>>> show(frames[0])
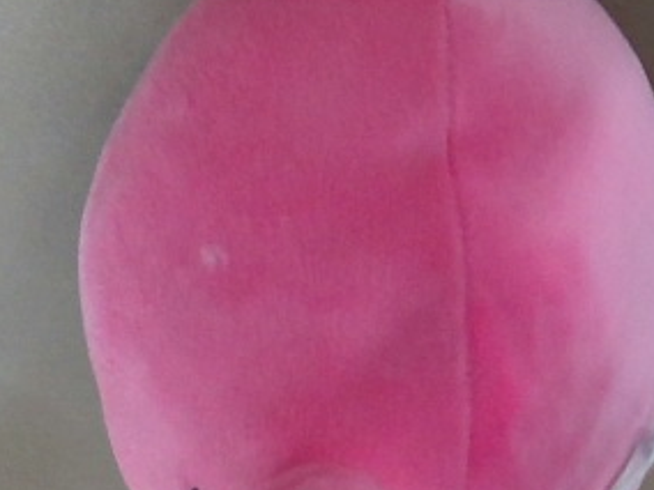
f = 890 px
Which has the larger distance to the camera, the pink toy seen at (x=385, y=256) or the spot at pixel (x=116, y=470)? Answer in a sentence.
I'd go with the spot at pixel (x=116, y=470).

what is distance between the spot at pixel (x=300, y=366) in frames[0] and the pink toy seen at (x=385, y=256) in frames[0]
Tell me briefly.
~0.9 inches

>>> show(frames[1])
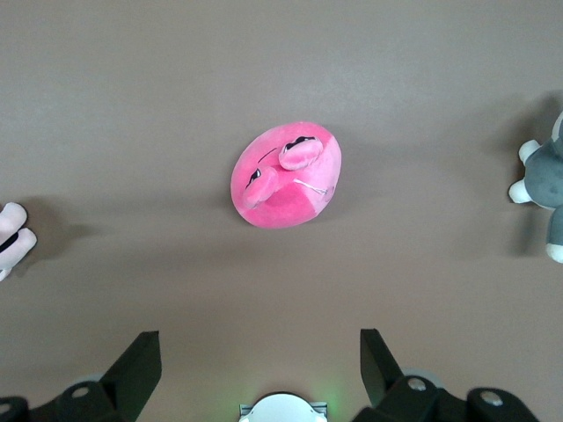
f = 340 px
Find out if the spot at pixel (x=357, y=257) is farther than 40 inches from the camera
nope

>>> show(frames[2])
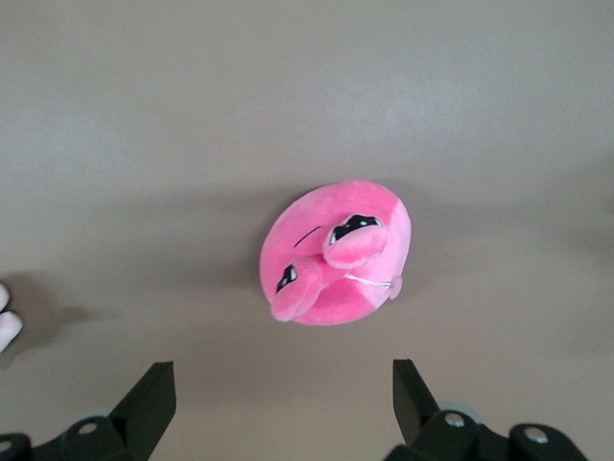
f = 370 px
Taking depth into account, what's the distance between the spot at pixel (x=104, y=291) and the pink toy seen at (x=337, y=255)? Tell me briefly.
Looks like 15.9 inches.

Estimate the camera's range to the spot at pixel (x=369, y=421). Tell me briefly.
Roughly 21.9 inches from the viewpoint.

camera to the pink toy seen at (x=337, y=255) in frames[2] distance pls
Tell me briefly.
12.4 inches from the camera.

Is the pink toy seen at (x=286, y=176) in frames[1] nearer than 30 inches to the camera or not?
yep

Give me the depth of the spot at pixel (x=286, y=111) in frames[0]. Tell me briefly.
Close to 6.1 inches.

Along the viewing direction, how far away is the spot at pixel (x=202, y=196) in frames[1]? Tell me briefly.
24.5 inches or so.

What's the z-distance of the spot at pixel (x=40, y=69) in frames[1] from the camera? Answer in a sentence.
That's 22.9 inches.

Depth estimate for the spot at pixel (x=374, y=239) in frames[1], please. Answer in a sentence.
I'd say 25.0 inches.

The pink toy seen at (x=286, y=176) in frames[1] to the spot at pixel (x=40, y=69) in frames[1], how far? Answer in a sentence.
I'd say 18.9 inches.

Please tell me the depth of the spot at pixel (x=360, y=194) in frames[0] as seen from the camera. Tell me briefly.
5.8 inches.

